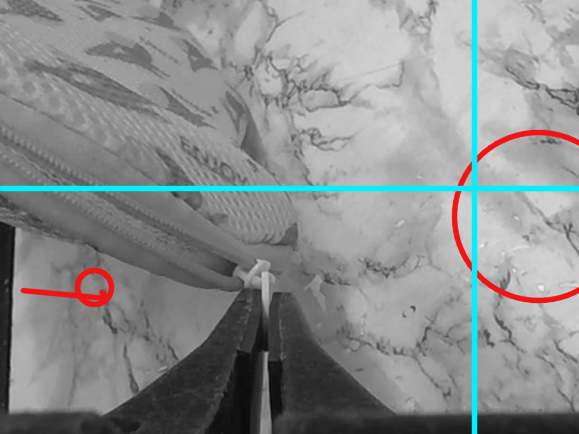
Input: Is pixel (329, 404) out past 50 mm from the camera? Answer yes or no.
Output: yes
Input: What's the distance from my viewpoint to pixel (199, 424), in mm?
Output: about 72 mm
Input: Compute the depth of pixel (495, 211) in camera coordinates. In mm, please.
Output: about 244 mm
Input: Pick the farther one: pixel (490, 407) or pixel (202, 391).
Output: pixel (490, 407)
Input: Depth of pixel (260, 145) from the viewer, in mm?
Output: about 332 mm
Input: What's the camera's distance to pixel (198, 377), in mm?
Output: about 91 mm
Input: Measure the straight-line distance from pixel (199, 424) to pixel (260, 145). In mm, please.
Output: about 267 mm
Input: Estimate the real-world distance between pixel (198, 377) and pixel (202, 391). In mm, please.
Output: about 6 mm
